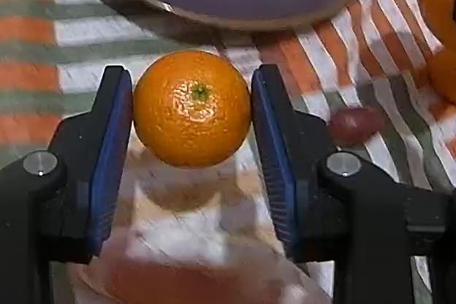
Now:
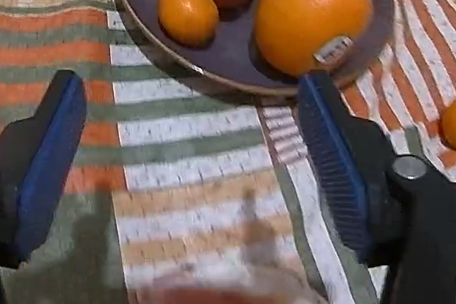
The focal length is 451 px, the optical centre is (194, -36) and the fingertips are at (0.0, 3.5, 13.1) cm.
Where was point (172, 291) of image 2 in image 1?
[118, 263]
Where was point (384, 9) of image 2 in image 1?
out of view
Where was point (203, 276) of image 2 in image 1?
[156, 246]
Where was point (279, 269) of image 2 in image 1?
[249, 238]
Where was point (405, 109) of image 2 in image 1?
[389, 55]
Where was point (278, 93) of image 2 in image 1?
[244, 28]
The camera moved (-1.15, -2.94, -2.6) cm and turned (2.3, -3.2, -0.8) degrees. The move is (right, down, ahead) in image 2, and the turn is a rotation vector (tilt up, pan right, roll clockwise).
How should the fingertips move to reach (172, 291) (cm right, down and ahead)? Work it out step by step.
Same point in image 1: (118, 263)
Lens distortion: too large to triangulate
Depth: about 15.8 cm
Right of the camera: about -1.0 cm
Down from the camera: about 14.2 cm
From the fingertips = (right, down, depth) - fingertips = (-1.0, 14.2, 15.8) - (0.0, 3.5, 13.1) = (-1.0, 10.7, 2.7) cm
Would closing now pinch that exact spot? no
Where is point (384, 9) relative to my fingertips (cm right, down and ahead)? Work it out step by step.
Same point in image 1: out of view, so can't triangulate
Depth: about 28.7 cm
Right of the camera: about 12.9 cm
Down from the camera: about 3.0 cm
From the fingertips = (right, down, depth) - fingertips = (12.9, 3.0, 28.7) - (0.0, 3.5, 13.1) = (12.9, -0.5, 15.6) cm
Would closing now pinch that exact spot? no
